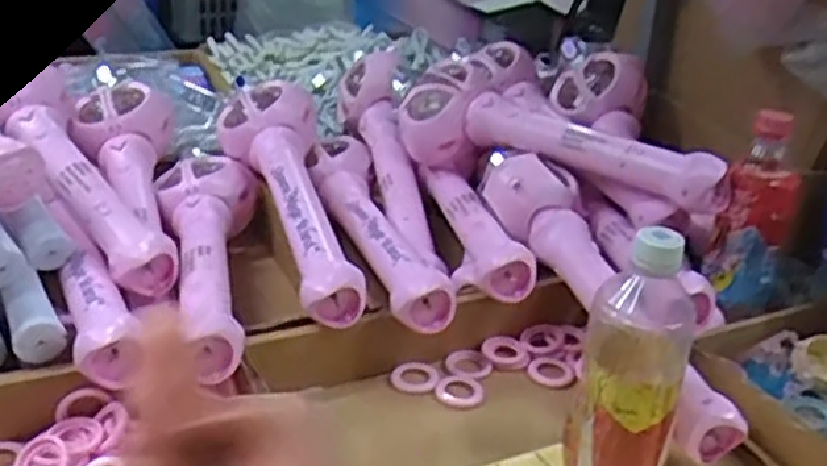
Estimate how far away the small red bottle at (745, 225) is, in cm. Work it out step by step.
Edge pixels: (779, 110), (731, 318)
Real span ≈ 18.1 cm
Span in pixels = √((779 - 731)² + (318 - 110)²) = 213 px
Focal length ≈ 870 px
Depth = focal length · real span / span in pixels = 870 · 18.1 / 213 = 73.9 cm
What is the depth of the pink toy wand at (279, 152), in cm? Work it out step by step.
Edge pixels: (258, 83), (329, 326)
Real span ≈ 22.1 cm
Span in pixels = √((329 - 258)² + (326 - 83)²) = 253 px
Depth = focal length · real span / span in pixels = 870 · 22.1 / 253 = 76.0 cm
